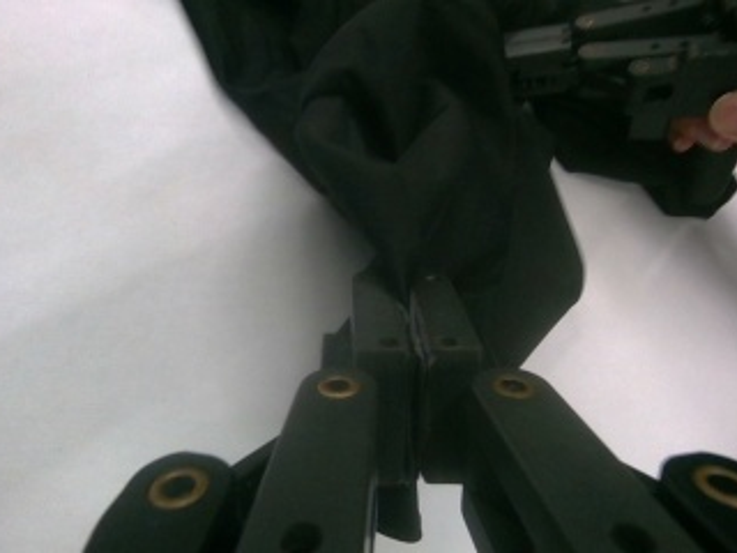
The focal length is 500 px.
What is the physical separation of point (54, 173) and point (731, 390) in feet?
0.981

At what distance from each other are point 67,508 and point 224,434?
37 millimetres

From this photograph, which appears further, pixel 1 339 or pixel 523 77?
pixel 523 77

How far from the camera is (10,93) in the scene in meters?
0.137

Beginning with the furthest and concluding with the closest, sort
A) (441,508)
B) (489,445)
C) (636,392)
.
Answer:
(636,392)
(441,508)
(489,445)

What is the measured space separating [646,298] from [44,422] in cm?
25.0

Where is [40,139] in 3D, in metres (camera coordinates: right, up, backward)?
(-0.092, 0.039, -0.136)

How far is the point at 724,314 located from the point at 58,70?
32.3 cm

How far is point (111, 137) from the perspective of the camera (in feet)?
0.482

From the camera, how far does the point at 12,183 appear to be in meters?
0.128

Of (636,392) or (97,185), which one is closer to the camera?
(97,185)

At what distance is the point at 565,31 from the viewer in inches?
9.41

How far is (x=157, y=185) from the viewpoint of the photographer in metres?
0.148

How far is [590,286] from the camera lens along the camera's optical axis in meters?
0.231

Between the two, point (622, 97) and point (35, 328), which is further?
point (622, 97)

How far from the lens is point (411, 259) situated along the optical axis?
12.1 centimetres

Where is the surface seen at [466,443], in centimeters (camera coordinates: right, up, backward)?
(1.5, -2.6, -7.9)

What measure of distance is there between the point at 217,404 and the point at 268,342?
23mm

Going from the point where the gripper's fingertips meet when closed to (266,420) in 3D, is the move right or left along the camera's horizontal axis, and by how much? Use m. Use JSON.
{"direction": "left", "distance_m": 0.033}

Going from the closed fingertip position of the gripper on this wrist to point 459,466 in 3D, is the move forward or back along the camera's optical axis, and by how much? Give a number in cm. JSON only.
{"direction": "back", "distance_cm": 3.1}

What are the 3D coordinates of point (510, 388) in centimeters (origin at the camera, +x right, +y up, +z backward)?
(2.1, -1.6, -7.4)

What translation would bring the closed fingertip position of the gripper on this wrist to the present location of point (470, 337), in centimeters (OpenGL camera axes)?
(1.2, -0.2, 3.1)

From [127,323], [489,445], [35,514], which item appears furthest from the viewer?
[127,323]

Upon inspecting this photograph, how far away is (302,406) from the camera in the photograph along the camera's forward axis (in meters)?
0.068

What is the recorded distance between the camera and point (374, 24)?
0.142 metres

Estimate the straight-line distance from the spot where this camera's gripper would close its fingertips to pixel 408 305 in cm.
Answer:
1.1

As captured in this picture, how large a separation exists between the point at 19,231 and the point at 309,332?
0.082 m
